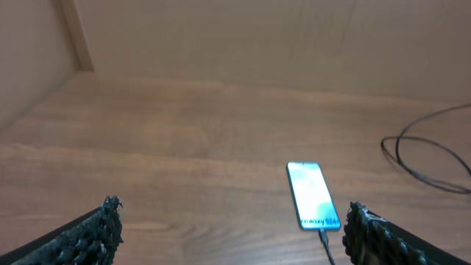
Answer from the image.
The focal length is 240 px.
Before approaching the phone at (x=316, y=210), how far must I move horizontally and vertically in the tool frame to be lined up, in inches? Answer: 6.0 in right, 10.2 in down
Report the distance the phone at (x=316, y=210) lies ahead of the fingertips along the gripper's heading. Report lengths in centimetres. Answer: 27.1 cm
